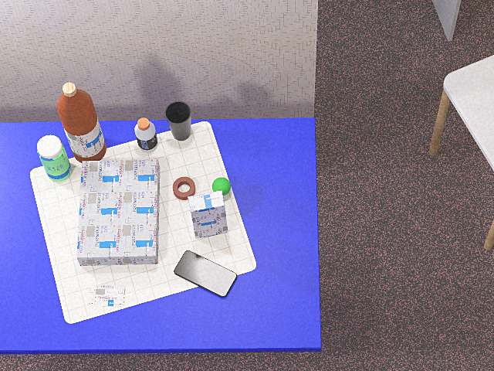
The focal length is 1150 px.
Along the camera's viewing axis, the phone at (205, 273) is 2.81 m out.
From where the picture was taken, the box at (208, 214) is about 2.75 m away.
The real-world distance between the card at (106, 295) and the cup at (179, 120) is approximately 0.50 m.
Along the camera's viewing axis, the spot at pixel (370, 209) is 3.80 m out.
Measured in 3D, the distance from the box at (208, 214) to the phone at (205, 273) is 0.16 m.
Along the camera's viewing axis, the cup at (179, 120) is 2.98 m out.
